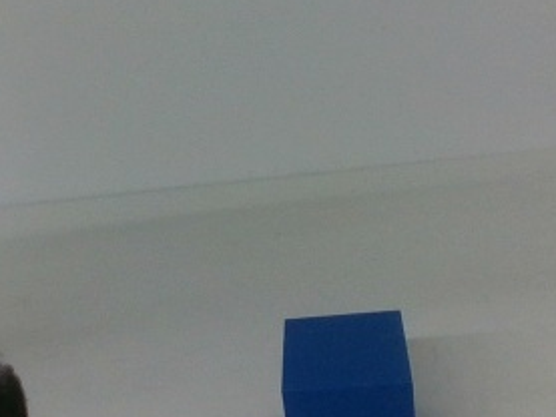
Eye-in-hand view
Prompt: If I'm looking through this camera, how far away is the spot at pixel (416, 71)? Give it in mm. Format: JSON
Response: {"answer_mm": 638}

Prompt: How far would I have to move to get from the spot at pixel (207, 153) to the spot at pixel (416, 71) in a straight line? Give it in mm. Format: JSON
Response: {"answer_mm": 161}

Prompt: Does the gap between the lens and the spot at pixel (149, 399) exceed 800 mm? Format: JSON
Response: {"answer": false}

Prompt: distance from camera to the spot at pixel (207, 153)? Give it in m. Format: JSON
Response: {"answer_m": 0.66}

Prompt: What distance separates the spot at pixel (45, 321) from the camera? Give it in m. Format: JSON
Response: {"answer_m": 0.51}

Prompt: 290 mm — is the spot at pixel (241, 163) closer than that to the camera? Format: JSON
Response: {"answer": false}

